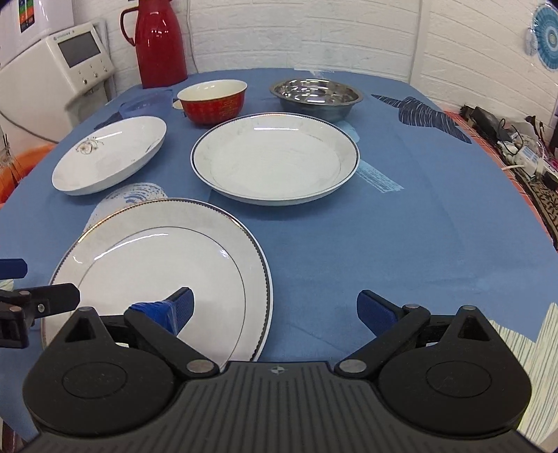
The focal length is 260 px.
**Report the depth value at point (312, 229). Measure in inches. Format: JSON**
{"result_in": 8.8}

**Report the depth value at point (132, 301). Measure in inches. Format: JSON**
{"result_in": 6.5}

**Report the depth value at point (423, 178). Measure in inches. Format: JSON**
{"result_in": 11.1}

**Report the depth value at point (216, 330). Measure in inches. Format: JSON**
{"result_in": 6.0}

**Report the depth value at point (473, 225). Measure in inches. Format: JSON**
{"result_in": 9.0}

